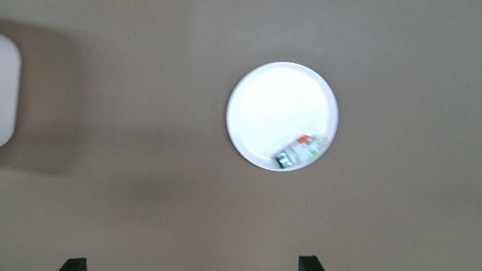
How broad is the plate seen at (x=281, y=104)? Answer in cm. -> 18.9
